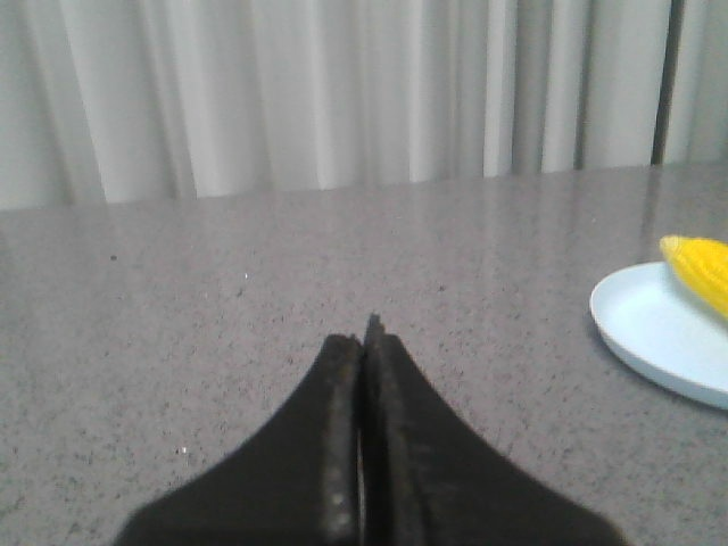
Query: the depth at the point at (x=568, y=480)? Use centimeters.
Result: 29.1 centimeters
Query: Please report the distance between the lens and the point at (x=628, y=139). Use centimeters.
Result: 80.6 centimeters
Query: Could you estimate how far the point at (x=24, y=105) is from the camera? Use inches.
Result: 29.9 inches
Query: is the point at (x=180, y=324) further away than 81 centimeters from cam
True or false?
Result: false
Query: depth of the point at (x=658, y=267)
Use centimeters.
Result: 46.3 centimeters
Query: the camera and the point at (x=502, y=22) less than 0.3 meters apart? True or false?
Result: false
